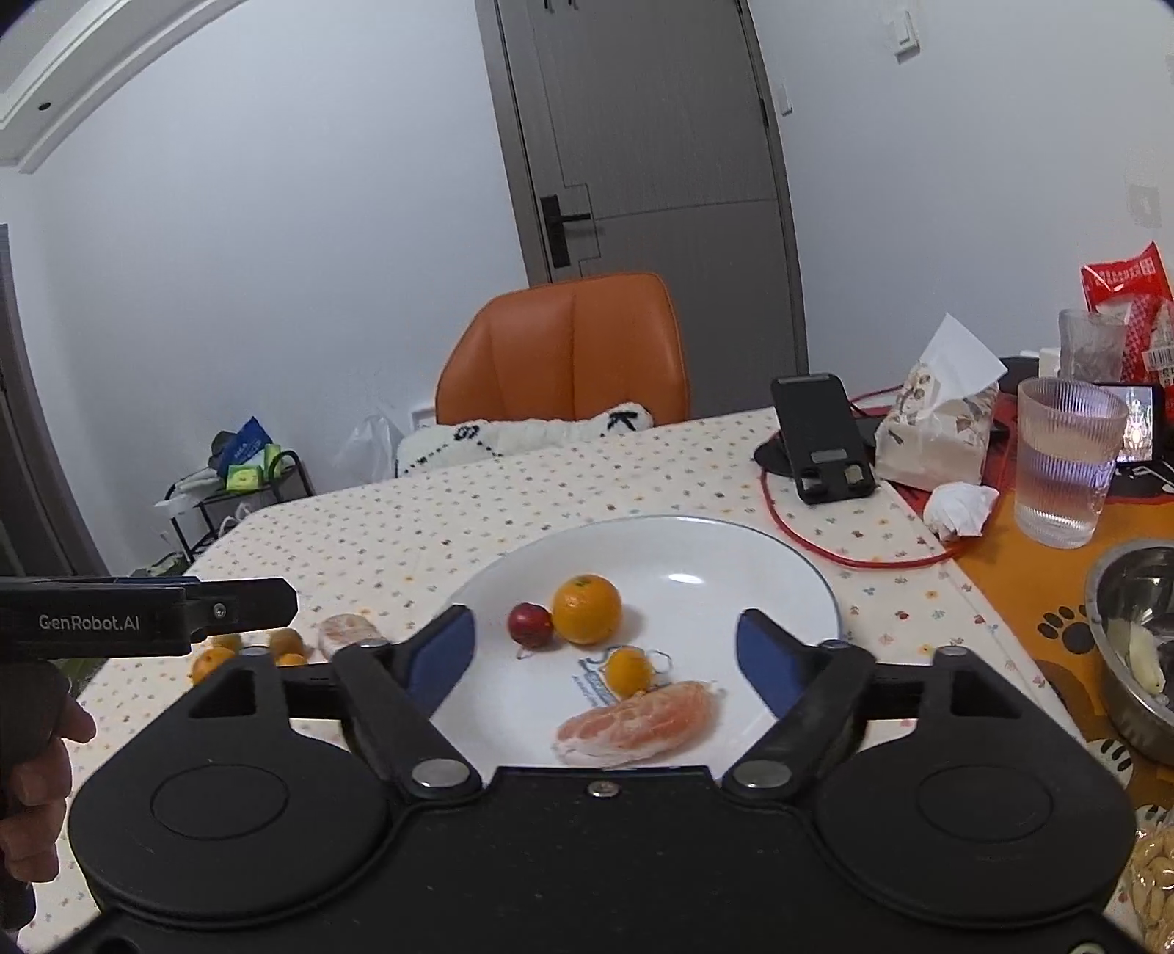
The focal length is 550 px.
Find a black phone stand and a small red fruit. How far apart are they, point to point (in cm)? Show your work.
Black phone stand: at (822, 434), depth ≈ 42.0 cm
Small red fruit: at (530, 624), depth ≈ 29.4 cm
Gap across the image ≈ 24.8 cm
Depth gap = 42.0 − 29.4 = 12.6 cm
Distance = √(gap across the image² + depth gap²) = √(24.8² + 12.6²) = 27.8 cm
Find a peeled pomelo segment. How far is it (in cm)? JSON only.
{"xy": [639, 723], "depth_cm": 21.4}
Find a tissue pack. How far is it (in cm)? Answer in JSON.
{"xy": [932, 434], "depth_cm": 35.6}
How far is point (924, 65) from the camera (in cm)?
67.6
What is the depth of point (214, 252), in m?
1.54
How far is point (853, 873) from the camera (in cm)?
3.8
